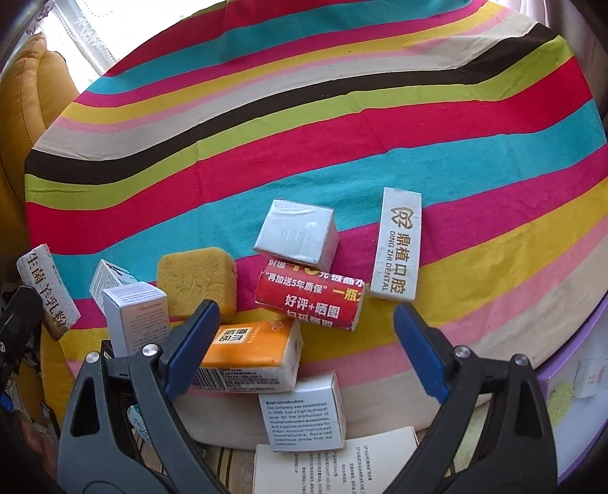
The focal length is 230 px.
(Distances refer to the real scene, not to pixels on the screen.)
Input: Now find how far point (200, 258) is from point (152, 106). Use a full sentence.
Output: A string stretched from point (152, 106) to point (200, 258) would measure 35.1 cm.
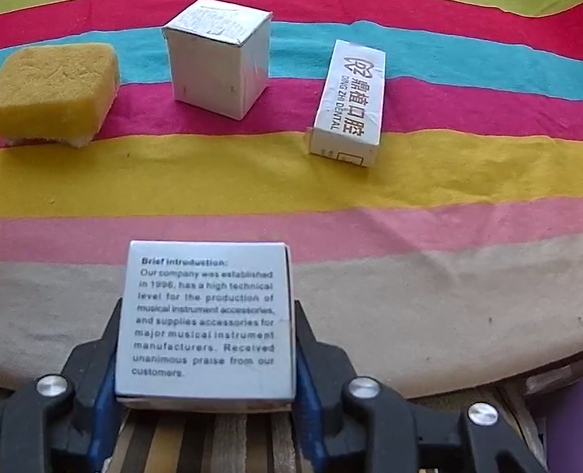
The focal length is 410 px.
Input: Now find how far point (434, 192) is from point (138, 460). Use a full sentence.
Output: A string stretched from point (138, 460) to point (434, 192) would measure 16.2 cm.
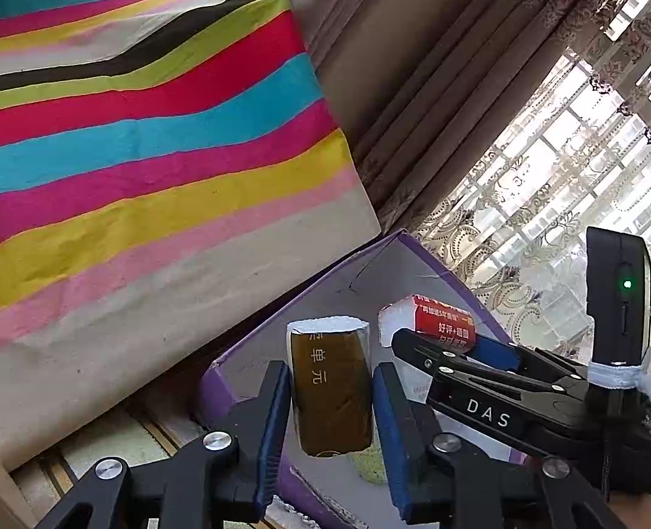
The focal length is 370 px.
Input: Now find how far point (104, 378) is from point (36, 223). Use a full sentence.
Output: A string stretched from point (36, 223) to point (104, 378) would measure 11.7 cm.
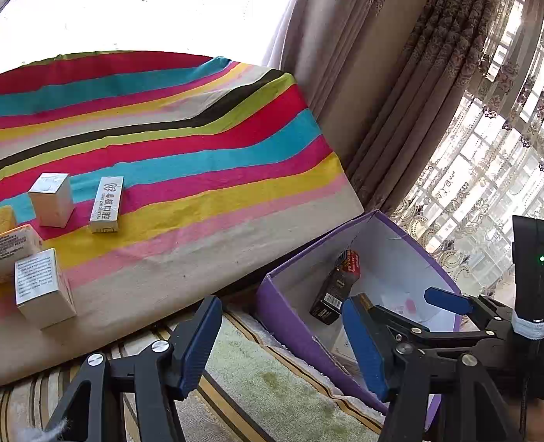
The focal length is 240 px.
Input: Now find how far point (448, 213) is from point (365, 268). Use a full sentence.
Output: A string stretched from point (365, 268) to point (448, 213) would measure 73.4 cm.
